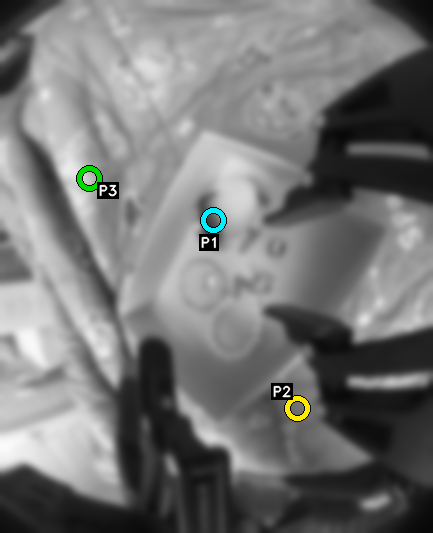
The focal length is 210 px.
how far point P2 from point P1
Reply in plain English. Roughly 19.7 centimetres in a straight line.
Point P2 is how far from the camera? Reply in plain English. 15.3 centimetres, roughly.
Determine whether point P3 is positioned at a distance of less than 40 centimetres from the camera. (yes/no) yes
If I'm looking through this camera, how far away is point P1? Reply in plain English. Roughly 17.4 centimetres.
